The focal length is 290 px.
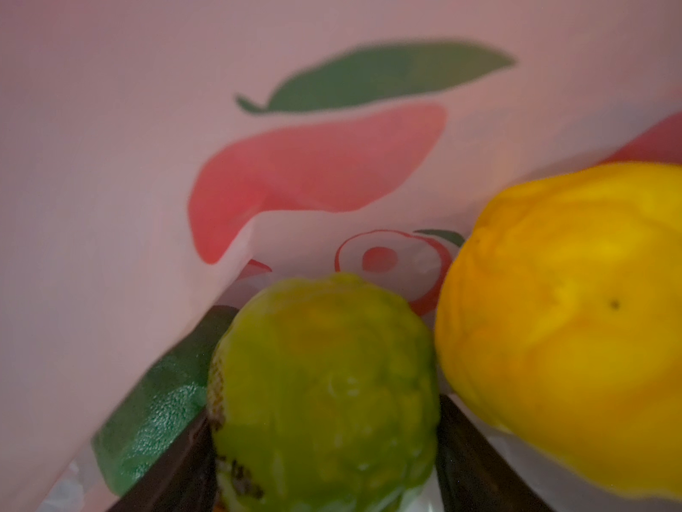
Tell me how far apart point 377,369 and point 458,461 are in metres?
0.032

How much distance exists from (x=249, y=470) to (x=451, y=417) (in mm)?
55

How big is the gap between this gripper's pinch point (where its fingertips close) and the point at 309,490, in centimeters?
3.1

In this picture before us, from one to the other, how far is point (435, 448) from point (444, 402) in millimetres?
12

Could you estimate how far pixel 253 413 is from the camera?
69 mm

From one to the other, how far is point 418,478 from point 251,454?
0.043 meters

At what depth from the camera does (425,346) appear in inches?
3.39

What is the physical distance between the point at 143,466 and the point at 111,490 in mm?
21

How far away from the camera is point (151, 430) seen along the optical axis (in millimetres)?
110

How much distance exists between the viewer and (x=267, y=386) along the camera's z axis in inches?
2.74

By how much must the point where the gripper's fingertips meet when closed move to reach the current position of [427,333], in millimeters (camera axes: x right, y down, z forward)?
(33, -26, -6)

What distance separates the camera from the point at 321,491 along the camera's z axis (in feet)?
0.212

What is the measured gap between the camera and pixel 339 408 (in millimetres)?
68

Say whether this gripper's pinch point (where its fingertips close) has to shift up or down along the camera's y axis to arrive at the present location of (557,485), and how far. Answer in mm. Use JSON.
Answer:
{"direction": "down", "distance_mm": 23}

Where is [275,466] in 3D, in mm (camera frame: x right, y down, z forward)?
(-15, 45, 65)

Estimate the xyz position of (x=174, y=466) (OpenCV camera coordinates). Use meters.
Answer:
(-0.039, 0.046, 0.066)

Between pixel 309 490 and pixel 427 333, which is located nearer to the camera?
pixel 309 490

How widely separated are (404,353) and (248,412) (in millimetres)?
42

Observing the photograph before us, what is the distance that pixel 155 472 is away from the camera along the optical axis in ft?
0.208

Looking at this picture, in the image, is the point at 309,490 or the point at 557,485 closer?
the point at 309,490

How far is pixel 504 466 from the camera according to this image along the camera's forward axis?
68mm

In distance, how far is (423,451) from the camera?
77 mm

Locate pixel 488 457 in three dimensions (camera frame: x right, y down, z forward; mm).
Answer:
(34, 43, 70)
